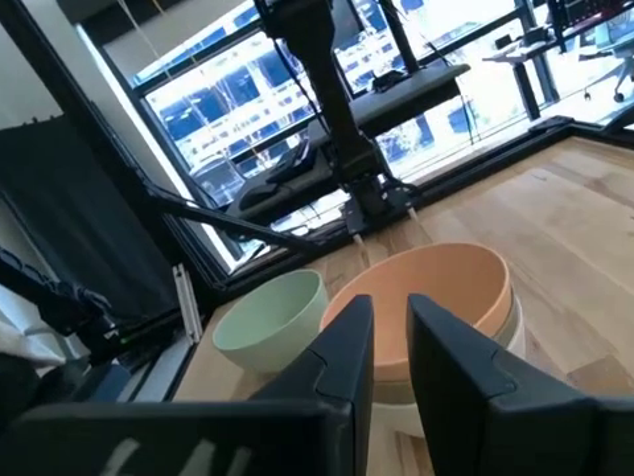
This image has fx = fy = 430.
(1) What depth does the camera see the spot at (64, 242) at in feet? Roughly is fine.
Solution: About 10 ft.
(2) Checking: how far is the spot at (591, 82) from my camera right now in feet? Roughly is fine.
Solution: About 10 ft.
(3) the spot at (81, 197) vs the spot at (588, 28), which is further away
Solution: The spot at (81, 197).
